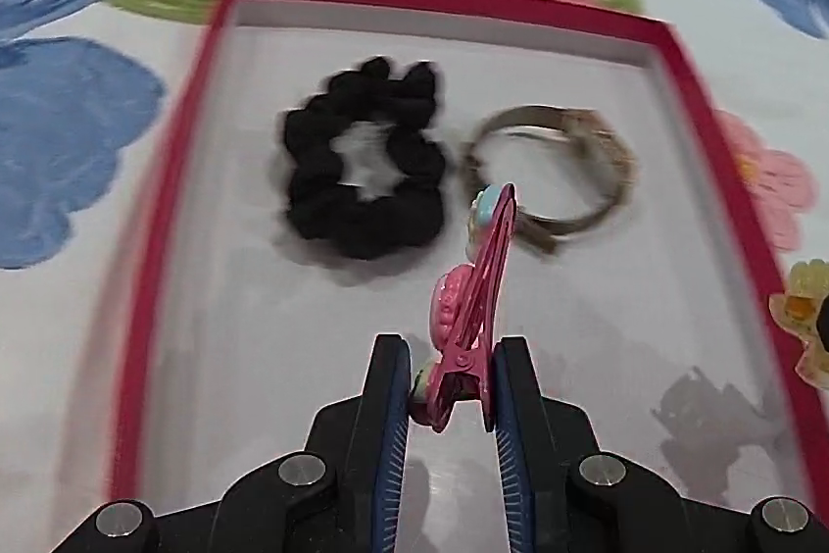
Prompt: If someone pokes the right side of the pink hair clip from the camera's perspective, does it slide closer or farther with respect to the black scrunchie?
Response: closer

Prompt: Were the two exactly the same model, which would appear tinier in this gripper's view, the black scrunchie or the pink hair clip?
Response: the black scrunchie

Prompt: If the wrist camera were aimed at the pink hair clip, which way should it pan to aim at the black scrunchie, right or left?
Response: left

